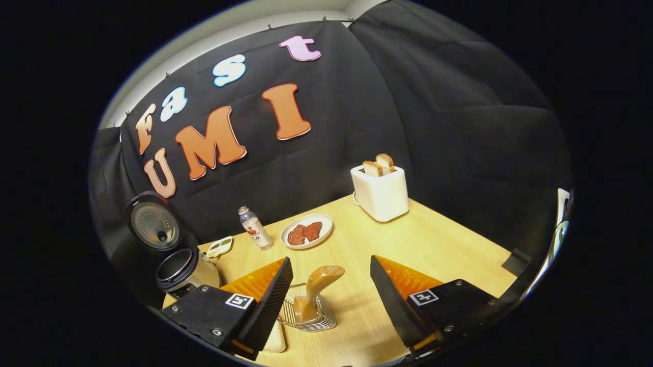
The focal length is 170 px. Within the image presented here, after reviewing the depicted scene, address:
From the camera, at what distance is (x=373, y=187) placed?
1.463ft

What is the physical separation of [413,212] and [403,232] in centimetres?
11.0

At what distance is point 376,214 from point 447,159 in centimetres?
48.1

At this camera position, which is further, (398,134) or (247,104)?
(398,134)

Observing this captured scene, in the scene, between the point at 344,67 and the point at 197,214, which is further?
the point at 197,214

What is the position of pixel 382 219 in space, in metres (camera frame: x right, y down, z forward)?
(0.164, 0.113, 0.476)

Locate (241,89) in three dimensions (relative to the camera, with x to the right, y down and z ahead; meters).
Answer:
(-0.419, -0.528, 0.564)

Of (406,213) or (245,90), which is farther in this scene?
(245,90)

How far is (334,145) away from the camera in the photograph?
0.749 m

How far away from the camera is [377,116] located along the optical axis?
740 mm

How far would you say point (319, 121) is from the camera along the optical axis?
2.294ft

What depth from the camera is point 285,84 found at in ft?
1.999

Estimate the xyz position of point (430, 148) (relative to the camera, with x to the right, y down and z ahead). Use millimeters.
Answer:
(495, -218, 669)

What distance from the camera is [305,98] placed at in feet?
2.140

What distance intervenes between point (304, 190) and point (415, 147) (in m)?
0.631

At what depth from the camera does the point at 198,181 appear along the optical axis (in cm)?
64.1

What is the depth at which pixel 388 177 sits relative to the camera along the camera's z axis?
42.4 centimetres

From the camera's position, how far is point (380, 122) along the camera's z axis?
0.753 m

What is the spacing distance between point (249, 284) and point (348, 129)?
2.540 ft

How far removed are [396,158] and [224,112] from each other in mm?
923

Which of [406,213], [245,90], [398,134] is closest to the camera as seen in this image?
[406,213]

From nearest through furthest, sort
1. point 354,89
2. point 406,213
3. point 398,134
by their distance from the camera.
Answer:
point 406,213, point 354,89, point 398,134

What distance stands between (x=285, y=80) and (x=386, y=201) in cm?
74.4
